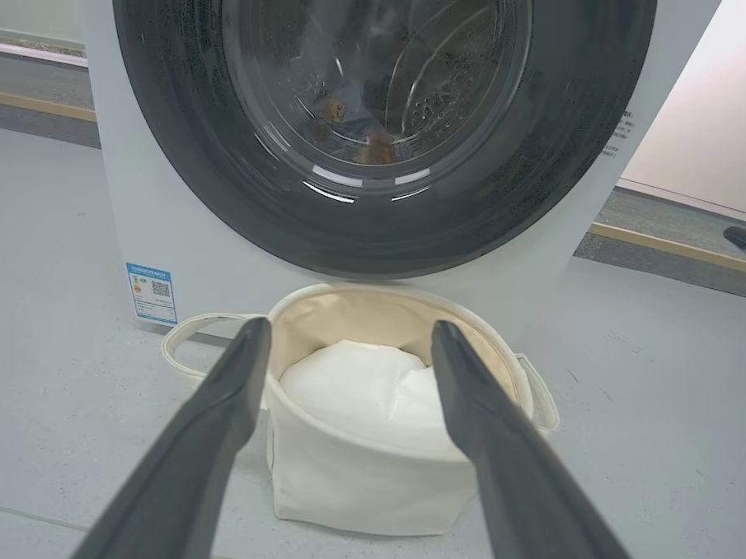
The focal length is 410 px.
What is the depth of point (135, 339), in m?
0.696
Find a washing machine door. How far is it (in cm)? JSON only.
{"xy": [185, 165], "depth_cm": 45.6}
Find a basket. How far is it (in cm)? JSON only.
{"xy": [349, 493], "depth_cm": 41.7}
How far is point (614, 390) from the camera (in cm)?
81.5
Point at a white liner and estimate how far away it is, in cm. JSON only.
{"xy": [366, 387], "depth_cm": 55.8}
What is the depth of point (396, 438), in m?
0.494
